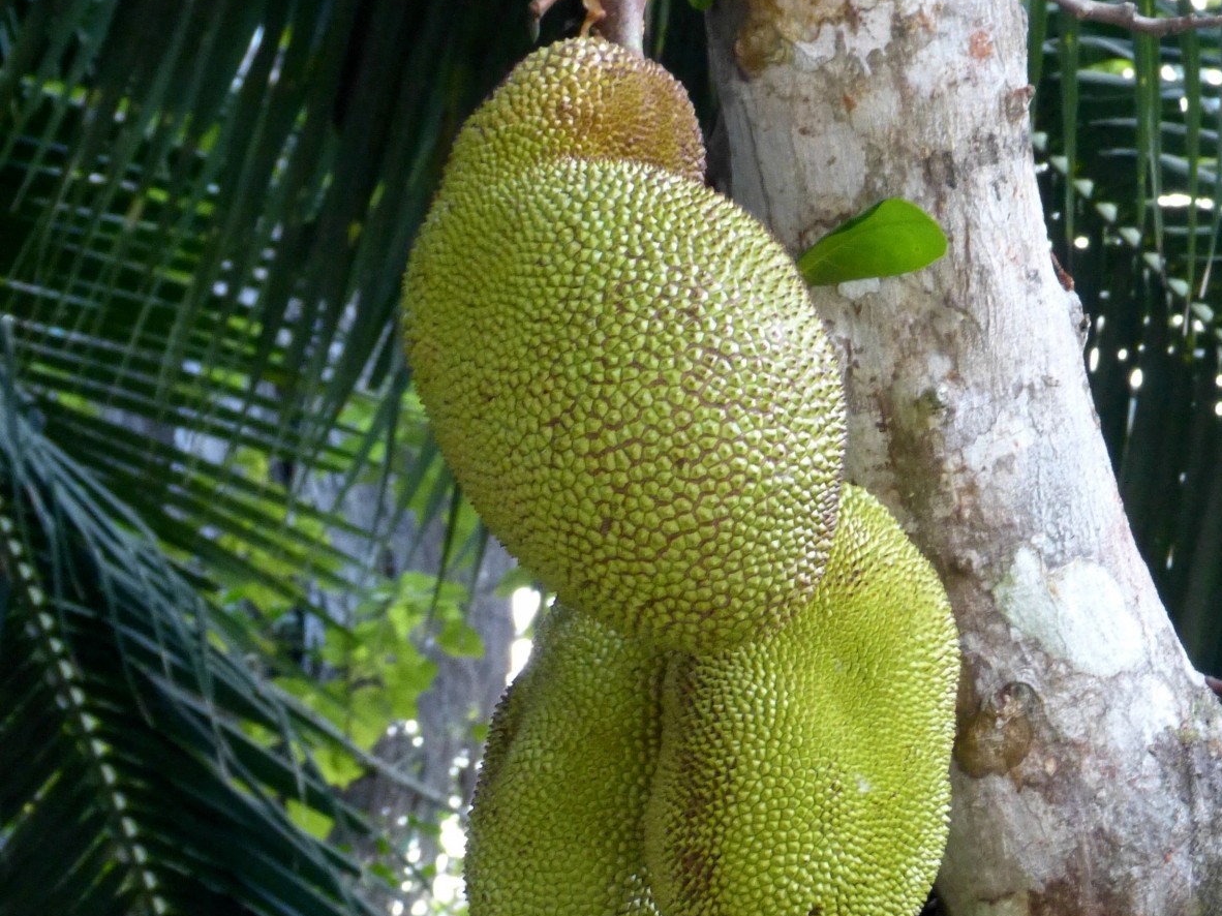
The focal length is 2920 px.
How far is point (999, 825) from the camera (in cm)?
219.4
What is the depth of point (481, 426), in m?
2.03
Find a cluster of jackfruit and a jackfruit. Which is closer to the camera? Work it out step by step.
Cluster of jackfruit: at (711, 675), depth: about 217.7 cm
Jackfruit: at (623, 356), depth: about 197.6 cm
Comparison: 197.6 < 217.7
Answer: jackfruit
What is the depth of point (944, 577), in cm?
223.4
